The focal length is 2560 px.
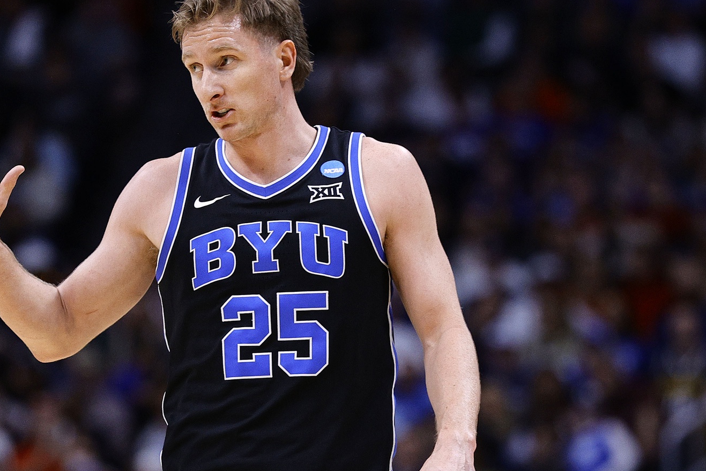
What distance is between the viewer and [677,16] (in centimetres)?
2993

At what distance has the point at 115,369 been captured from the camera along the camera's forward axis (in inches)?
1033

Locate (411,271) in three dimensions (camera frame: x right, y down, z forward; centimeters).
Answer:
(18, 11, 798)

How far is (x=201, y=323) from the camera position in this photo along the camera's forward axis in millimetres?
7860

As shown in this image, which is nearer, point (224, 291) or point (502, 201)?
point (224, 291)

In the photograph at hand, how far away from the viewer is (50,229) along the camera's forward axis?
2964cm

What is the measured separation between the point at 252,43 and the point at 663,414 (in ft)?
49.8

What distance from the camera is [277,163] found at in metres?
8.28

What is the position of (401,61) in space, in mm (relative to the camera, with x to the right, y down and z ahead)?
(586, -2084, 30770)

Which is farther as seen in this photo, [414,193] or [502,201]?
[502,201]

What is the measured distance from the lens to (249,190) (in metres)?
8.13

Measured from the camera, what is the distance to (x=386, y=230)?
8.04 metres

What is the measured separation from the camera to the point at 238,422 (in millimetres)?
7630

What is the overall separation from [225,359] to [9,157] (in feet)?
72.6

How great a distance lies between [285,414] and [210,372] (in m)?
0.31

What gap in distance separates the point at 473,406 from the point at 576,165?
2022cm

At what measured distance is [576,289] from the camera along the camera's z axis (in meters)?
24.9

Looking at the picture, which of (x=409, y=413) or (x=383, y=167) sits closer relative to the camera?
(x=383, y=167)

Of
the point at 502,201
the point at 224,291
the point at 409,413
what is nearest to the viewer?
the point at 224,291

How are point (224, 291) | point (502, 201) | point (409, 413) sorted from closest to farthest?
point (224, 291) → point (409, 413) → point (502, 201)

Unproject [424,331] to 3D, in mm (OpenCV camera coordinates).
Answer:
(225, 301, 8011)

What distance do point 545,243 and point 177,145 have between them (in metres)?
7.08

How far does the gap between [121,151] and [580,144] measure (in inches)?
251
